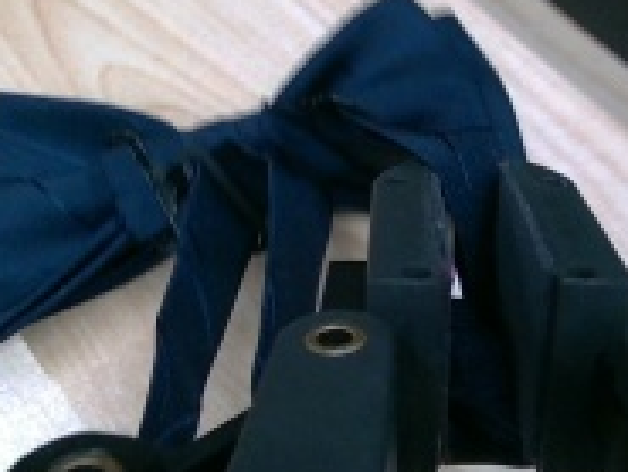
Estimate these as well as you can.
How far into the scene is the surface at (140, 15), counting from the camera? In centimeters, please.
18 cm
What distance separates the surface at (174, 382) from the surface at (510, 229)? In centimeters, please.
6 cm
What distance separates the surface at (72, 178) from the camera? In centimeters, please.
14 cm
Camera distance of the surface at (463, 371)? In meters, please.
0.10 m
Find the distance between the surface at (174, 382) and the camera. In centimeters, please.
12 cm
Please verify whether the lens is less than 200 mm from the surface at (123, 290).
Yes
